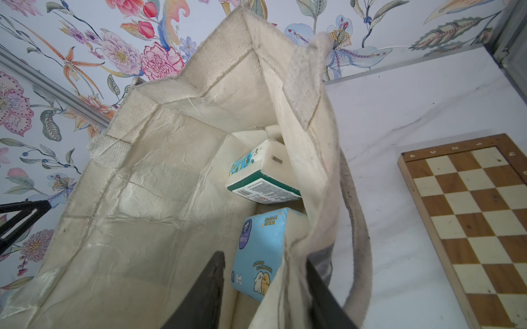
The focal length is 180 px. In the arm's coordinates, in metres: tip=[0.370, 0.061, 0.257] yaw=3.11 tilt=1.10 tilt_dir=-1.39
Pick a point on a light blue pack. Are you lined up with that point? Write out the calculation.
Light blue pack: pixel (261, 250)
Spot straight below the gripper: (321, 282)
Gap right in the image ~ -0.052 m
Gap up in the image ~ 0.027 m
Image right, in the arm's axes = (cos(yaw), sin(yaw)) = (cos(3.11), sin(3.11)) = (-1.000, 0.032)
Image up, in the arm's axes = (-sin(yaw), cos(yaw)) = (-0.032, -1.000)
Move = gap right * image right + gap up * image up = -0.052 * (-1.000, 0.032) + 0.027 * (-0.032, -1.000) = (0.051, -0.029) m
Target = tip + move = (0.370, 0.061) + (0.051, -0.029) = (0.421, 0.032) m
Length of the move = sqrt(0.051**2 + (-0.029)**2) = 0.059 m
Lined up (within 0.02 m)? 0.059 >= 0.02, so no
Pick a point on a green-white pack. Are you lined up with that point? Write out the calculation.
Green-white pack: pixel (265, 177)
Spot straight below the gripper: (321, 282)
Gap right in the image ~ -0.030 m
Gap up in the image ~ 0.099 m
Image right, in the arm's axes = (cos(yaw), sin(yaw)) = (cos(3.11), sin(3.11)) = (-1.000, 0.032)
Image up, in the arm's axes = (-sin(yaw), cos(yaw)) = (-0.032, -1.000)
Move = gap right * image right + gap up * image up = -0.030 * (-1.000, 0.032) + 0.099 * (-0.032, -1.000) = (0.027, -0.100) m
Target = tip + move = (0.370, 0.061) + (0.027, -0.100) = (0.397, -0.039) m
Length of the move = sqrt(0.027**2 + (-0.100)**2) = 0.104 m
Lined up (within 0.02 m)? 0.104 >= 0.02, so no
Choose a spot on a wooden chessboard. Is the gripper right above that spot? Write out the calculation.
Wooden chessboard: pixel (471, 222)
Spot straight below the gripper: (321, 282)
Gap right in the image ~ 0.192 m
Gap up in the image ~ 0.055 m
Image right, in the arm's axes = (cos(yaw), sin(yaw)) = (cos(3.11), sin(3.11)) = (-1.000, 0.032)
Image up, in the arm's axes = (-sin(yaw), cos(yaw)) = (-0.032, -1.000)
Move = gap right * image right + gap up * image up = 0.192 * (-1.000, 0.032) + 0.055 * (-0.032, -1.000) = (-0.194, -0.049) m
Target = tip + move = (0.370, 0.061) + (-0.194, -0.049) = (0.176, 0.012) m
Length of the move = sqrt((-0.194)**2 + (-0.049)**2) = 0.200 m
Lined up (within 0.02 m)? 0.200 >= 0.02, so no
